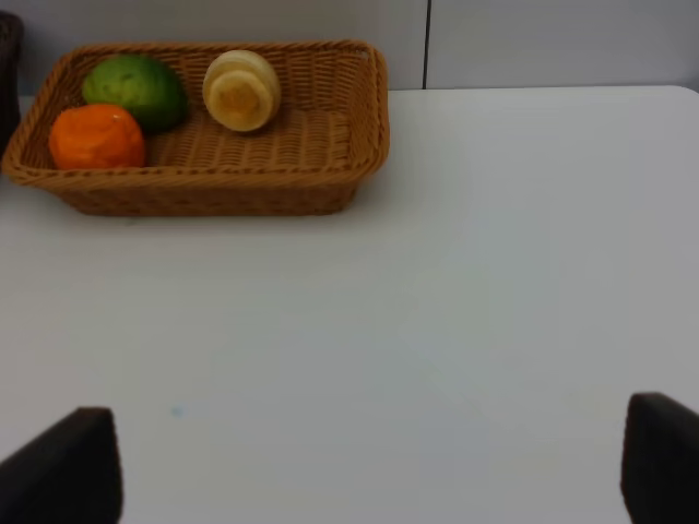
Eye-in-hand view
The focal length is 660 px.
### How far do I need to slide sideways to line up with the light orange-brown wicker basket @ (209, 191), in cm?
11.1 cm to the left

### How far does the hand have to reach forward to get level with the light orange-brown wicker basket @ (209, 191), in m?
0.396 m

